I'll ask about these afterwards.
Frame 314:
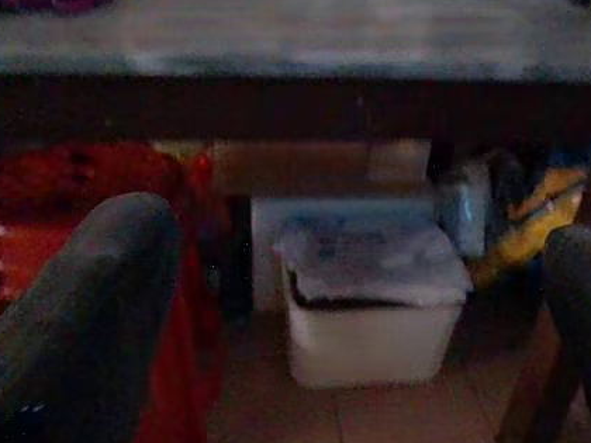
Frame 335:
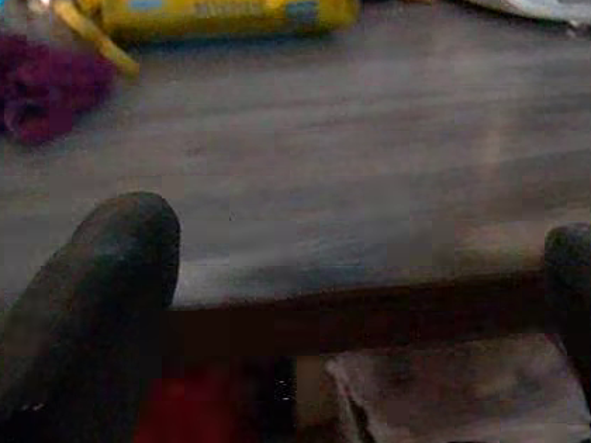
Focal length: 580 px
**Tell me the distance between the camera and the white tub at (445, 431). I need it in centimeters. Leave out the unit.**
69.6

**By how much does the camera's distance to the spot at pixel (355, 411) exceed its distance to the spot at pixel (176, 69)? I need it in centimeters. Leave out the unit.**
31.7

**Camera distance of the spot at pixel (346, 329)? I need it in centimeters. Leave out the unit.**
23.8

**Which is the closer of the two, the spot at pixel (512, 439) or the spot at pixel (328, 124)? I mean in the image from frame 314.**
spot at pixel (328, 124)

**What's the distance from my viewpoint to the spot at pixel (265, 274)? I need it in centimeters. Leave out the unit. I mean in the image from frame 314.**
116.7

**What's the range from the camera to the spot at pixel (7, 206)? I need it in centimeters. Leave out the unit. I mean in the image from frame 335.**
27.8

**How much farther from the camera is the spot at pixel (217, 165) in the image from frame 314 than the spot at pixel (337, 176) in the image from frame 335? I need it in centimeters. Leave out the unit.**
75.0

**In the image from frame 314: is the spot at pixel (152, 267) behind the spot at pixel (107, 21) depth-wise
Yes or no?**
no

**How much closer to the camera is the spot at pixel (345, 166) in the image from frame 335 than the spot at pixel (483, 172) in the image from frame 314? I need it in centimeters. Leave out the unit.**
81.4

